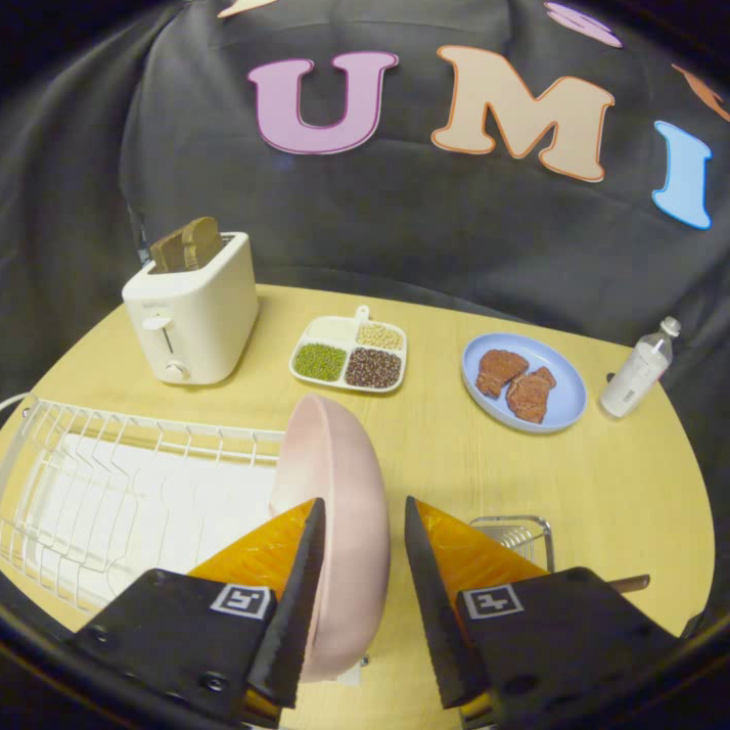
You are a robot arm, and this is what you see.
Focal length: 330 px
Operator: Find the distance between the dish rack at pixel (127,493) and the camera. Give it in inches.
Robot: 10.6 inches
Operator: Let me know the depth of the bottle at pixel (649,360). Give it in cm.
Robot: 34.8 centimetres
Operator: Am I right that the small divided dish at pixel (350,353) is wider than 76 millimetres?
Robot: Yes
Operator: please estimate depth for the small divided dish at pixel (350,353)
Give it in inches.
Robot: 18.8 inches
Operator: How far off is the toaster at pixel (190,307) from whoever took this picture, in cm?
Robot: 33.5 centimetres
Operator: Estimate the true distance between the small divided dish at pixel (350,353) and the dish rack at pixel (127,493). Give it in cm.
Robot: 36.7 centimetres
